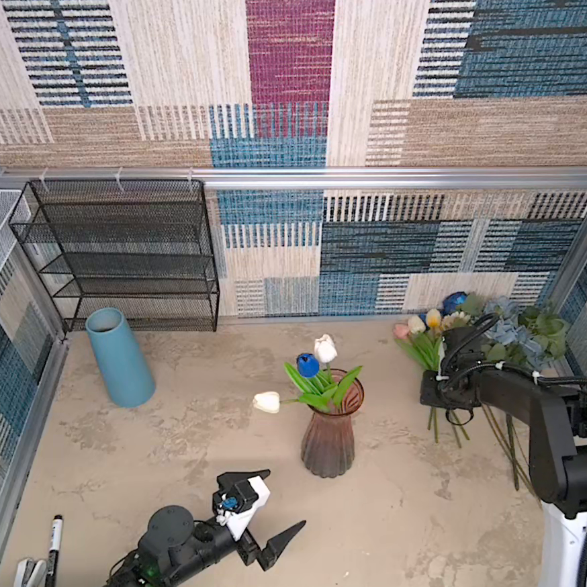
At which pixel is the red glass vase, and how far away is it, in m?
(327, 450), 1.029 m
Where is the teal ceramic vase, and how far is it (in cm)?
(131, 383), 105.0 cm
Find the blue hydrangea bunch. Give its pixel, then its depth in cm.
(516, 333), 108.3 cm
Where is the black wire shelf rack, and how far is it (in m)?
(138, 252), 1.127 m
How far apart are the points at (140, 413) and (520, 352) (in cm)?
80.7
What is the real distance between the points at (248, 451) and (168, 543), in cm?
40.7
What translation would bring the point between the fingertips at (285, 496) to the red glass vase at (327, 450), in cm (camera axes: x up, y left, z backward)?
3.1, -8.4, -25.0
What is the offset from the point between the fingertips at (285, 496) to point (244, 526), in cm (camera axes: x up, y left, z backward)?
-1.8, 5.6, 9.2
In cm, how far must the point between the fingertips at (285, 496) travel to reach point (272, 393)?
15.9
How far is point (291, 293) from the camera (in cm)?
122.9
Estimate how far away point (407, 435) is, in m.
1.03
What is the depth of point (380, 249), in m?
1.14
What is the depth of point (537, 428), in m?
0.60
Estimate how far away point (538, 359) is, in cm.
107.8
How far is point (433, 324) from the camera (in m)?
1.17
